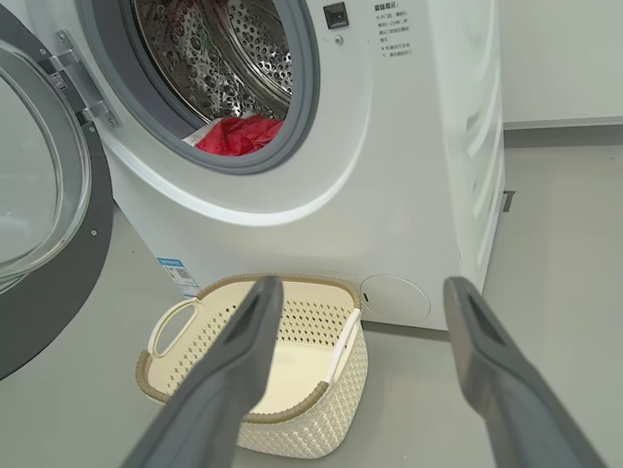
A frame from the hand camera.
| pixel (x=575, y=237) depth from viewpoint | 29.5 inches |
| shallower of pixel (x=112, y=95) and pixel (x=377, y=196) | pixel (x=377, y=196) |
| further back: pixel (x=514, y=26) or pixel (x=111, y=6) | pixel (x=514, y=26) |
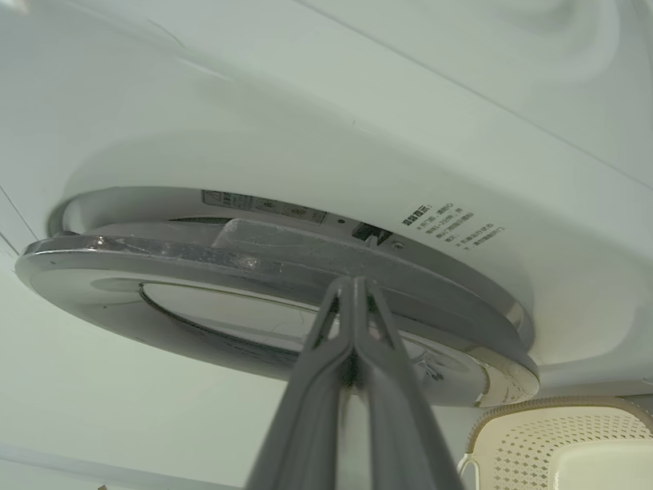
| pixel (x=638, y=187) depth from viewpoint | 9.9 inches |
| shallower of pixel (x=100, y=45) and pixel (x=579, y=141) | pixel (x=100, y=45) |
| further back: pixel (x=588, y=13) or pixel (x=415, y=330) | pixel (x=588, y=13) |
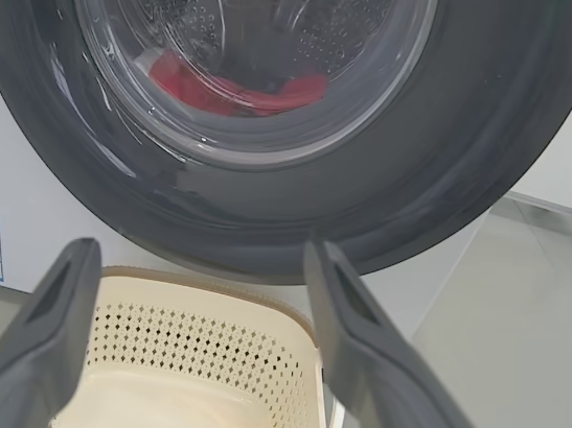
| pixel (x=119, y=86) depth from viewpoint | 18.8 inches |
| shallower of pixel (x=510, y=41) and pixel (x=295, y=369) | pixel (x=510, y=41) |
| further back: pixel (x=235, y=152) or pixel (x=410, y=280) | pixel (x=410, y=280) |
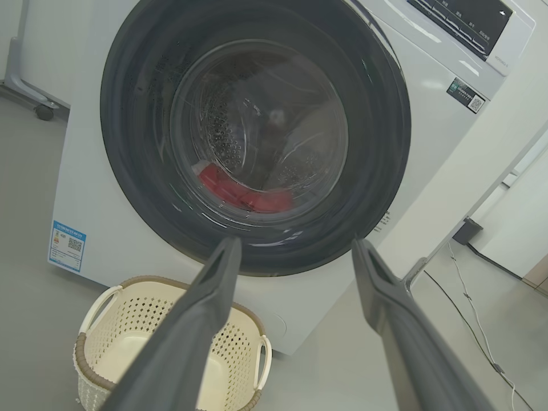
| pixel (x=364, y=43) depth from viewpoint | 14.9 inches |
| further back: pixel (x=426, y=45) or pixel (x=221, y=127) | pixel (x=221, y=127) |
